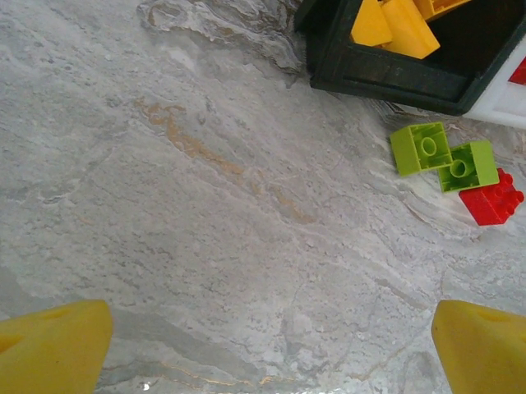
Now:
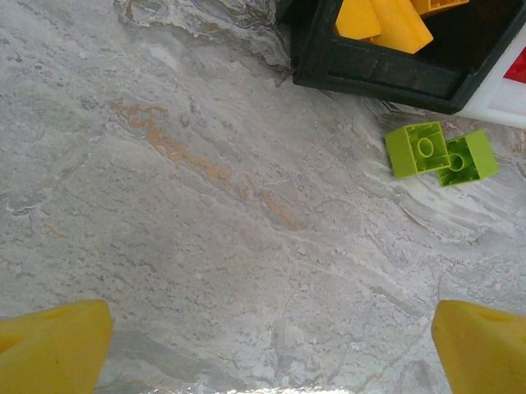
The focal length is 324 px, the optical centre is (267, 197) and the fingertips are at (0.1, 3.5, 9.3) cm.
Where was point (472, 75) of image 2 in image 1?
[478, 79]
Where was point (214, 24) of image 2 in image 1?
[229, 29]
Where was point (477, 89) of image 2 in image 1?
[483, 92]
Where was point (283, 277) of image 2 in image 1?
[292, 267]
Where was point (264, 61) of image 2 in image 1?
[275, 63]
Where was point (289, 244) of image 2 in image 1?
[298, 236]
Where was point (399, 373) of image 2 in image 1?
[402, 362]
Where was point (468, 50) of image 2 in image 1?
[475, 56]
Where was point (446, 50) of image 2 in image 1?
[453, 56]
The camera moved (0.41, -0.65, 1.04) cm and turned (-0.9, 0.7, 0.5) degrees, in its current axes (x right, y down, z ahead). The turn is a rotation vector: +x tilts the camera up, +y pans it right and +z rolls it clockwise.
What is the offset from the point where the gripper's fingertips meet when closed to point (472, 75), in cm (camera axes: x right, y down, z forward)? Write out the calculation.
Same point in image 1: (478, 79)
Lens distortion: small
With the camera's turn undone = (478, 79) rotated by (0.9, -0.7, -0.5) degrees = (473, 72)
Disparity in y = 72 - 75 = -3 px, too small to triangulate
Depth by eye ~ 19.4 cm
Right of the camera ~ 12.5 cm
Down from the camera ~ -7.4 cm
Offset = (right, down, depth) - fingertips = (12.5, -7.4, 19.4) - (0.1, 3.5, 9.3) = (12.4, -10.9, 10.1) cm
Between the fingers? no
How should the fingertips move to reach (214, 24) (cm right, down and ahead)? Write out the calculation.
Same point in image 1: (229, 29)
Lens distortion: small
With the camera's turn undone = (229, 29) rotated by (0.9, -0.7, -0.5) degrees = (223, 23)
Disparity in x = 223 - 214 = 9 px, too small to triangulate
Depth by eye ~ 19.2 cm
Right of the camera ~ -3.1 cm
Down from the camera ~ -10.4 cm
Offset = (right, down, depth) - fingertips = (-3.1, -10.4, 19.2) - (0.1, 3.5, 9.3) = (-3.2, -13.9, 9.9) cm
Between the fingers? no
